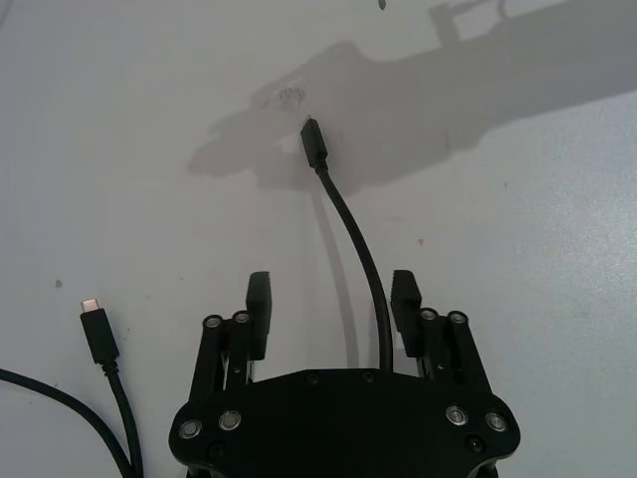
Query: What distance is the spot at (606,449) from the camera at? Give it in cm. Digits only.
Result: 16.3
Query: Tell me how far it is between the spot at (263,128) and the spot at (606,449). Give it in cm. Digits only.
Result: 25.3
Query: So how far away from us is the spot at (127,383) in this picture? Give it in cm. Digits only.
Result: 22.8
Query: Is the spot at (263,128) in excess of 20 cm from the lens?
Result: Yes.
